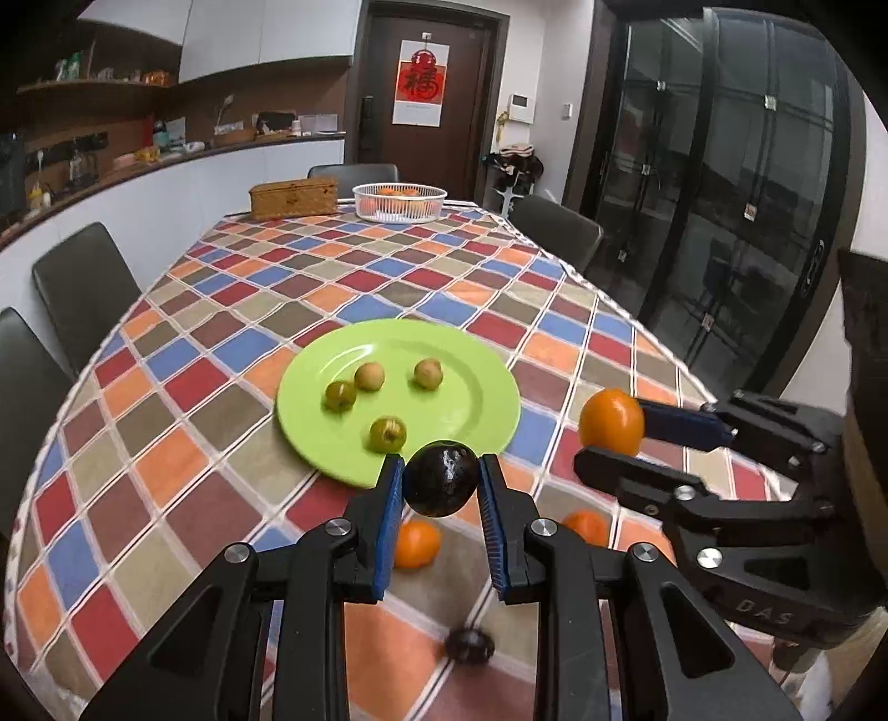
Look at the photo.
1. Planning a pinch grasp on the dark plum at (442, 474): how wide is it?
2.4 cm.
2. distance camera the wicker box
78.3 cm.
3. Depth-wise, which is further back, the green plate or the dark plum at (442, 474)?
The green plate.
